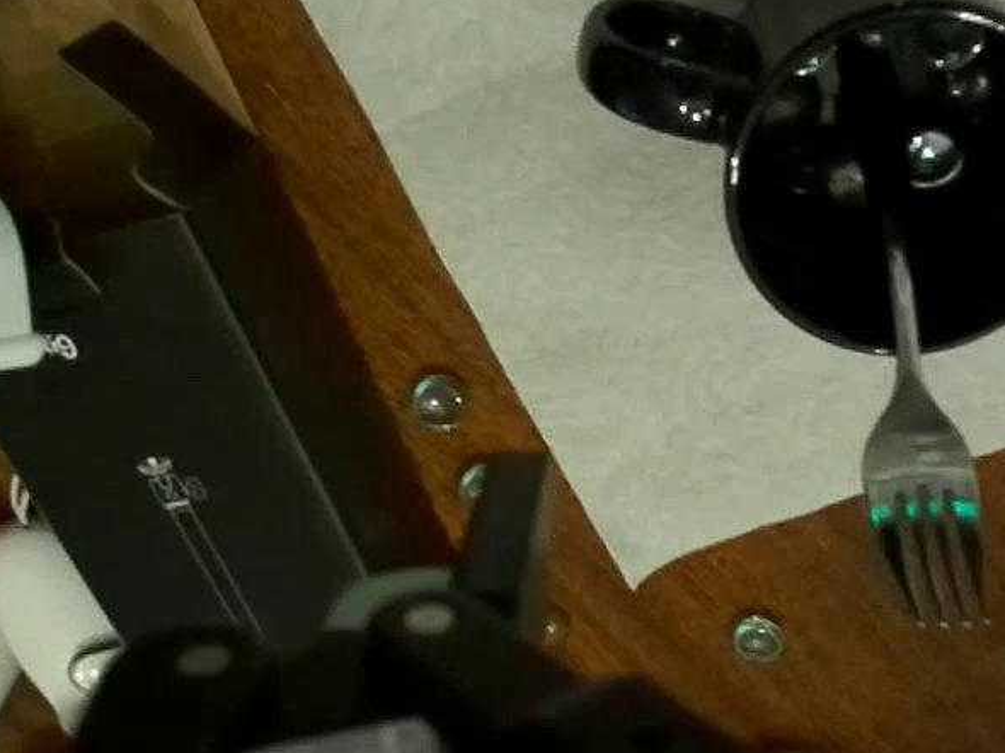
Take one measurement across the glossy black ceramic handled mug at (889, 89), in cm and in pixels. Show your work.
True size: about 7.2 cm
Opposite edges: (730, 227), (992, 1)
Size in pixels = sqrt((992 - 730)^2 + (227 - 1)^2) = 346 px
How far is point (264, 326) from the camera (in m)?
0.342
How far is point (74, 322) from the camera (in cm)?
32.9
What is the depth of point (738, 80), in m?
0.282
